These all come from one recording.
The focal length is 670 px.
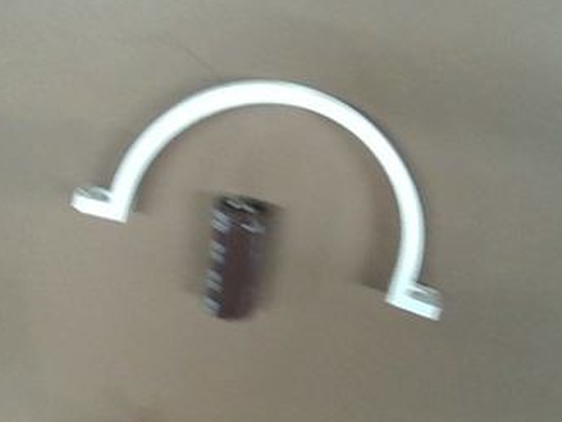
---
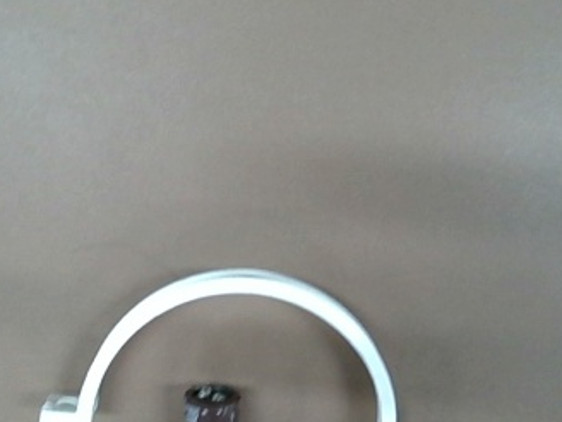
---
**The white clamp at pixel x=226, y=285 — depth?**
31.6 centimetres

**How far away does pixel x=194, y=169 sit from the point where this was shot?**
33.1 centimetres

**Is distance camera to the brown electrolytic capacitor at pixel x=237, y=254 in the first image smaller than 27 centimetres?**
no

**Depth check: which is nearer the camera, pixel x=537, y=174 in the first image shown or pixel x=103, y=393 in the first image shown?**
pixel x=537, y=174 in the first image shown

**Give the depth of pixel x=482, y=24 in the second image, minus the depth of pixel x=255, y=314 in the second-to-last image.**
-5.1 centimetres

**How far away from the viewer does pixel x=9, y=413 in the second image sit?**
34.1 centimetres

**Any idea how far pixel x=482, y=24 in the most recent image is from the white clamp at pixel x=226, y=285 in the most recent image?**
17.5 centimetres

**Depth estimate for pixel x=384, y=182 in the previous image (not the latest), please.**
35.5 centimetres

